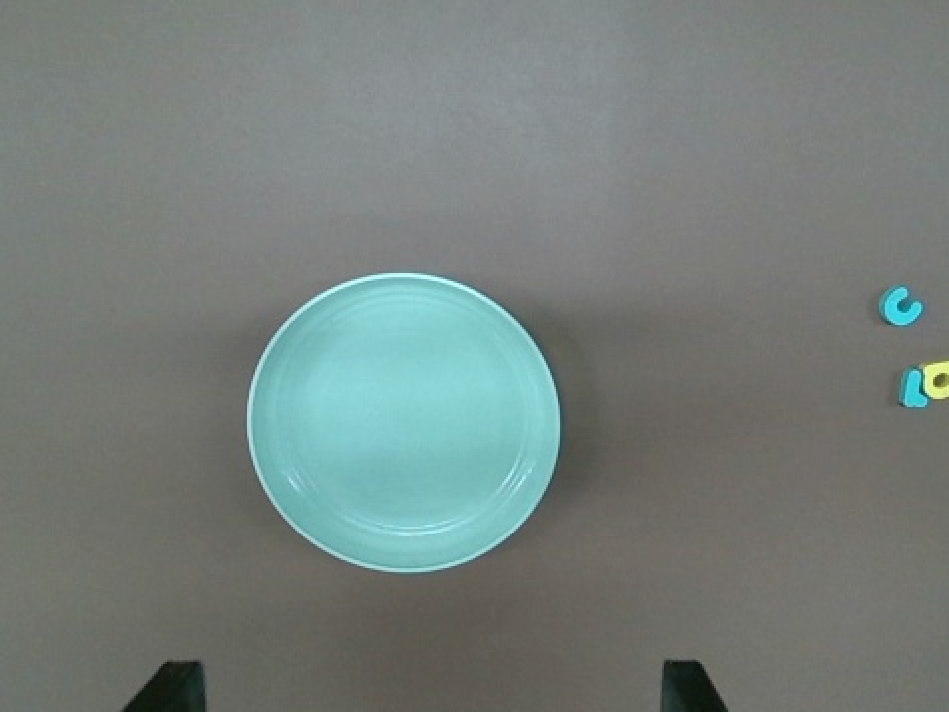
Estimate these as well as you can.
(1) In this picture, how far from the camera is the pale mint-green plate at (405, 421)? Report lengths in cm.
Solution: 51.0cm
(2) Wider than 11cm? I mean the pale mint-green plate at (405, 421). Return a boolean.
Solution: true
